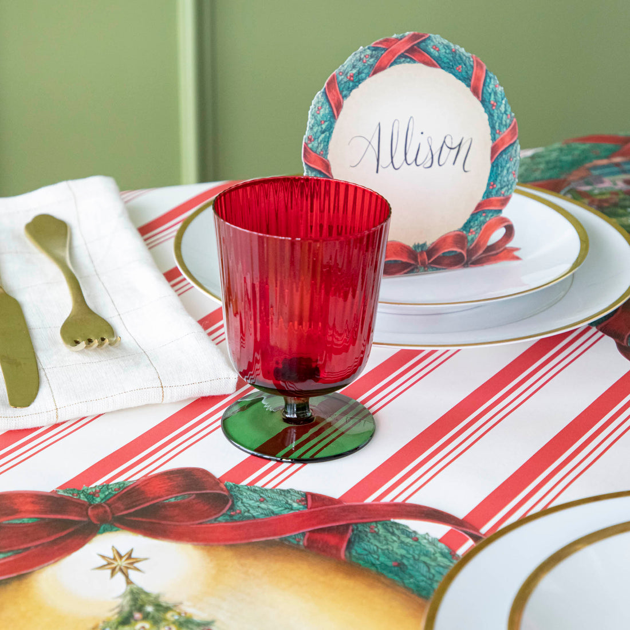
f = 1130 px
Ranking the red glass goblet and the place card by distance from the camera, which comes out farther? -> The place card
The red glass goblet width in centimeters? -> Roughly 7 centimetres
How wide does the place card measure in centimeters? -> Roughly 12 centimetres
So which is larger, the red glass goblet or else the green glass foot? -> The red glass goblet
